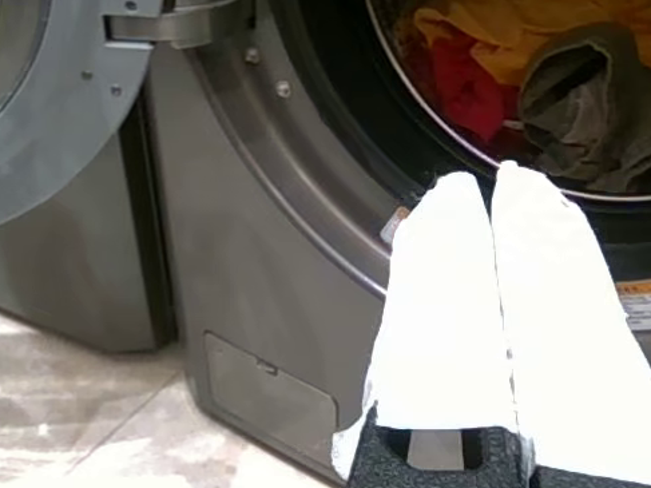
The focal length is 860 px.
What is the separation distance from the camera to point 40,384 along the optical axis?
1.027m

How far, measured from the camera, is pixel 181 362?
1044 mm

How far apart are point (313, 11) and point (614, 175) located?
0.324 meters

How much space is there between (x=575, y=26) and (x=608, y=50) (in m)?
0.096

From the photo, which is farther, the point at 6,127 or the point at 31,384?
the point at 31,384

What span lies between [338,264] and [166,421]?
0.377 metres

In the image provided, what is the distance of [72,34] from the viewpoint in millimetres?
611

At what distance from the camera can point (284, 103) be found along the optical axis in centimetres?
69.0

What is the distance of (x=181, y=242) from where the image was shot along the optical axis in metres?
0.818

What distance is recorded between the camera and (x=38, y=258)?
39.82 inches

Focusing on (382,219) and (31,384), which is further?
(31,384)

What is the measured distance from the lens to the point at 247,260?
0.774 m

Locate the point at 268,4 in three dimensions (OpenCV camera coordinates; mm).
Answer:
(-41, -179, 655)

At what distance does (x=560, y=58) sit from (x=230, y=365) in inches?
17.72

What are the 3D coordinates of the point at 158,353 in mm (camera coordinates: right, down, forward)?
(-194, 129, 1056)

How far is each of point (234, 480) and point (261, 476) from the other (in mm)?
27

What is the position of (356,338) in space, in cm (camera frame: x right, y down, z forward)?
(2.8, 8.0, 74.1)

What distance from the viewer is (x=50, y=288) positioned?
1032 mm

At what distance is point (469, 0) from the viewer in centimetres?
90.6

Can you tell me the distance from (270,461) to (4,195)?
1.324 ft
